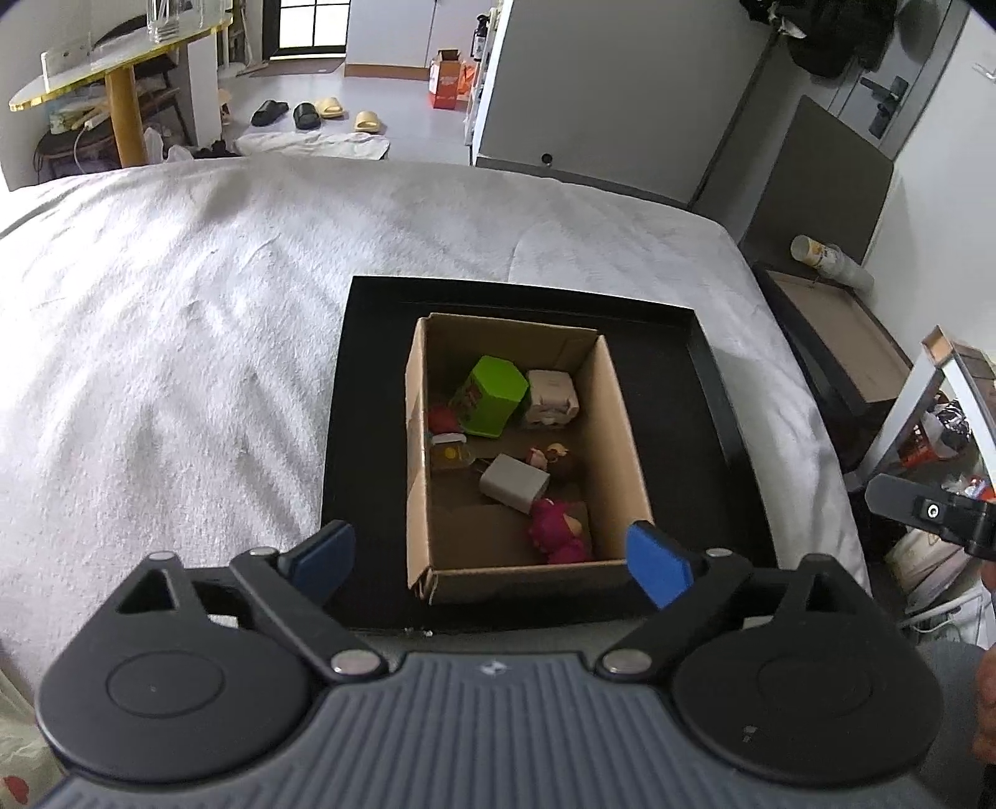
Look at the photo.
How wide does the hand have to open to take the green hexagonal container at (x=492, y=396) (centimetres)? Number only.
4.9
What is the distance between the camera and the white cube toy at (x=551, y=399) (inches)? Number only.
15.6
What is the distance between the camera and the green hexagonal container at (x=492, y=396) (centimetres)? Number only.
36.9
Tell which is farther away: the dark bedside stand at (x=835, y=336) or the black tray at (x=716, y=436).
dark bedside stand
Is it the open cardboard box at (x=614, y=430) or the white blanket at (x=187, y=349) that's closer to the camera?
open cardboard box
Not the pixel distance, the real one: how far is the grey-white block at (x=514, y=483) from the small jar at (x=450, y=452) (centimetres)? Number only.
5.7
